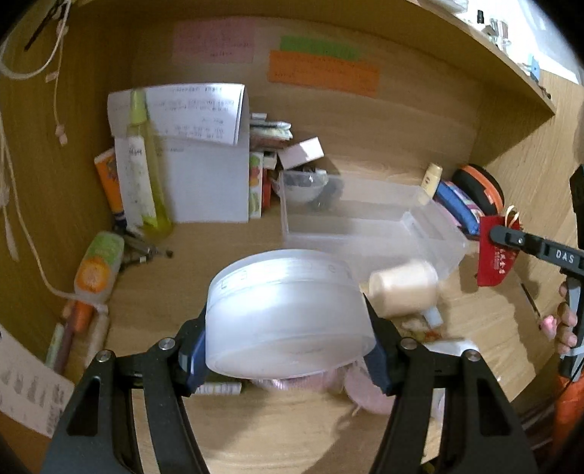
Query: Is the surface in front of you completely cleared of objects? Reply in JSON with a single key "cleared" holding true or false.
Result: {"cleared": false}
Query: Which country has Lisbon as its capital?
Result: Portugal
Query: Of the point at <289, 312> and the point at <144, 79>, is the latter farther from the camera? True or false?
Result: True.
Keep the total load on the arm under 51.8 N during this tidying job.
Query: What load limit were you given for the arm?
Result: Under 51.8 N
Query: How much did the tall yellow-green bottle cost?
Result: Can't tell from the photo.
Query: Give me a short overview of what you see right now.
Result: I see a cluttered wooden desk with a raised back and sides, with a clear plastic bin, a tall yellow-green bottle and many small items on it. A large, round white object is in front of me between two black fingers. Another black gripper reaches in from the right, near something red.
